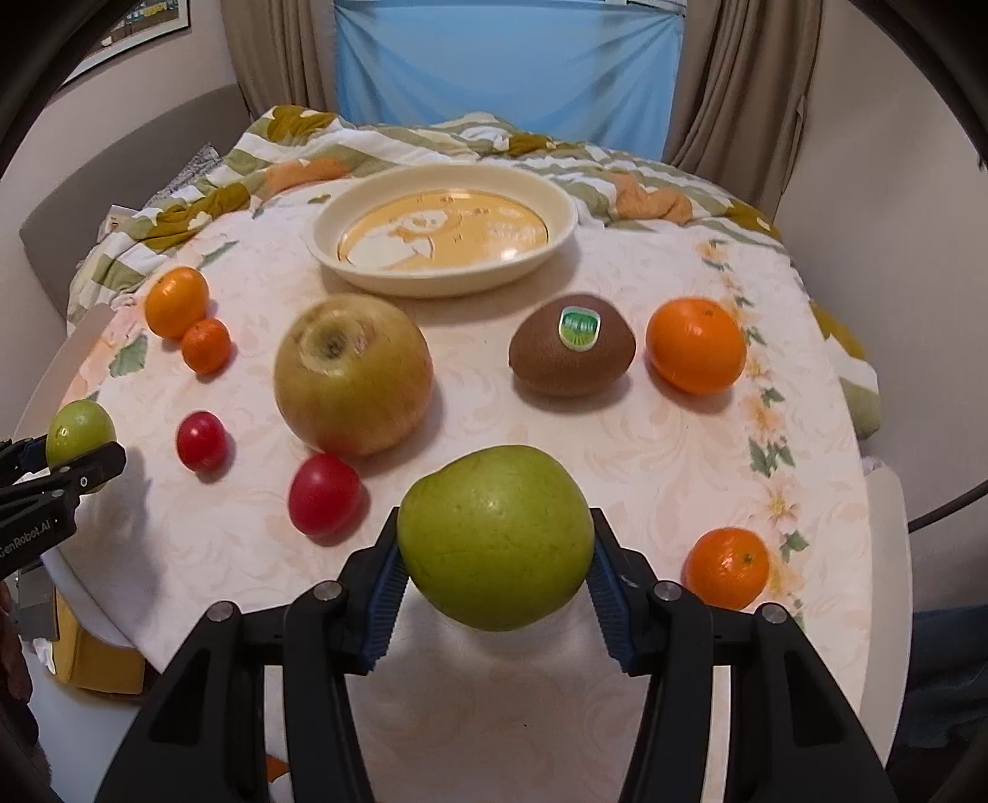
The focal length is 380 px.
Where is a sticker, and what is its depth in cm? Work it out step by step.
Pixel: (578, 322)
Edges: (559, 325), (599, 333)
Apparent size = √((599 - 559)² + (333 - 325)²) = 41 px
Real size ≈ 1.8 cm
Depth = focal length × real size / apparent size = 380 × 1.8 / 41 = 16.7 cm
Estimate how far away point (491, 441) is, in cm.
17.6
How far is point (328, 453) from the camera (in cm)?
14.9
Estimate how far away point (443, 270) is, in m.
0.19
